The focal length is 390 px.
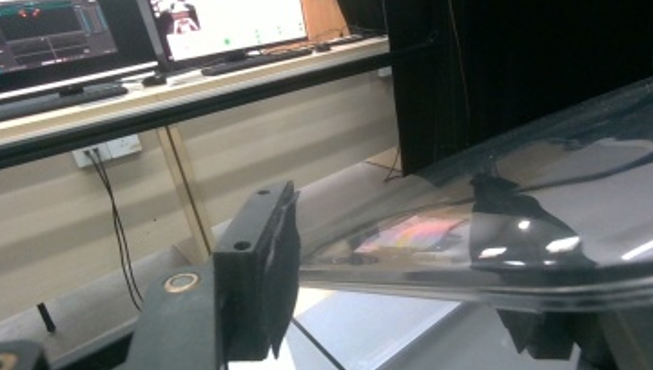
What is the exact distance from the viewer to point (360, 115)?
5.410ft

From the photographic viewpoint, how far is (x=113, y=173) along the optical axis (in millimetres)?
1180

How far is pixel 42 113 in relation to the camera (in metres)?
1.199

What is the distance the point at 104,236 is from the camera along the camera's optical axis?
1.208 meters

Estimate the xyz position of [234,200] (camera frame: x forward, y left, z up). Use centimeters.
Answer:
(146.6, 33.5, -5.7)

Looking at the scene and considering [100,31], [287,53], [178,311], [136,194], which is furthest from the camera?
[287,53]

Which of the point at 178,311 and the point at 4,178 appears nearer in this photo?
the point at 178,311

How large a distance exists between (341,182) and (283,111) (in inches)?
27.85

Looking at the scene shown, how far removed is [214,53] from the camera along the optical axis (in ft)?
5.146

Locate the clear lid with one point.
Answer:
(543, 233)

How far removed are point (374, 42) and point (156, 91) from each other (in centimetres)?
85.1

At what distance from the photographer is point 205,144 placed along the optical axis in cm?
135.1

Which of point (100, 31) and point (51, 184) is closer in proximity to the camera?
point (51, 184)

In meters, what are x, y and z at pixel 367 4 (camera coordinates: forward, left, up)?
(1.790, -0.189, 0.828)

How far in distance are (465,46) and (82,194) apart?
125.3cm

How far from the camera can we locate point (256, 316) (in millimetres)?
75

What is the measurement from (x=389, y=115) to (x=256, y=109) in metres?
0.618

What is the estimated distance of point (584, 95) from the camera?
110.0cm
